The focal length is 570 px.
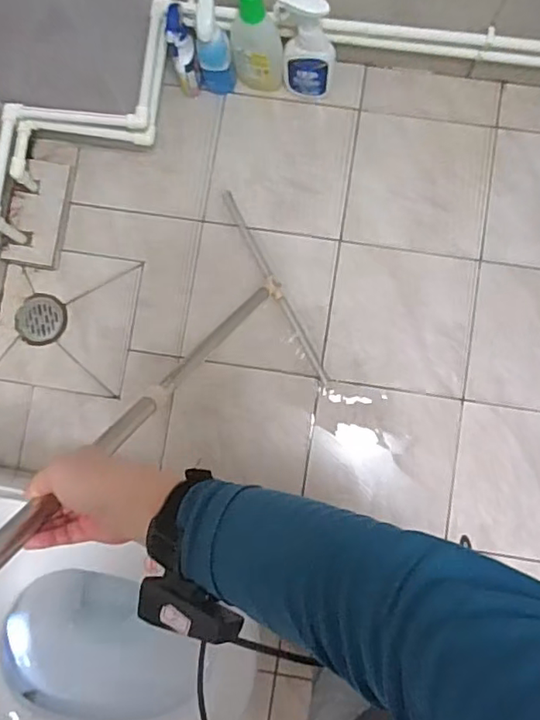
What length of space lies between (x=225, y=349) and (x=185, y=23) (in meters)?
0.628

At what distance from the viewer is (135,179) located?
1.246 m

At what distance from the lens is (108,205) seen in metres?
1.250

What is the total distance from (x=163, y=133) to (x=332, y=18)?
1.351 feet

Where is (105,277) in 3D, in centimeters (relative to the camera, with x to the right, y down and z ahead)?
(-35.2, -17.8, 124.6)

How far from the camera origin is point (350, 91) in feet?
4.006

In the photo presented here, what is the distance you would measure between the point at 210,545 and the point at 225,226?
0.970 meters

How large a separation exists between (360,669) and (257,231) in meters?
1.038

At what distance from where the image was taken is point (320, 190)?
4.022 feet

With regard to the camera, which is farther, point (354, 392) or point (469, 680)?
point (354, 392)

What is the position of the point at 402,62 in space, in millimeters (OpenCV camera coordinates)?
(272, -610, 1187)

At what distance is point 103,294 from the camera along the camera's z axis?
124.5 centimetres

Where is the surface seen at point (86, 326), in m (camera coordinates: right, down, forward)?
(-0.391, -0.070, 1.234)

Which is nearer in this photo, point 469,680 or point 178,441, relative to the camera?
point 469,680

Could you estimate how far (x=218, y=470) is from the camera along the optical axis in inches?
45.73

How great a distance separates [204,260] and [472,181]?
0.577 metres

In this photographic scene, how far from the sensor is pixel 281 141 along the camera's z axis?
1.253m

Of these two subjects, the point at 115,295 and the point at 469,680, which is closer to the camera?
the point at 469,680

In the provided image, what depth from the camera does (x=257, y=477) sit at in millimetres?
1154

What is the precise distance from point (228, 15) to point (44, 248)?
58.8cm

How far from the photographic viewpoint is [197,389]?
3.844 ft
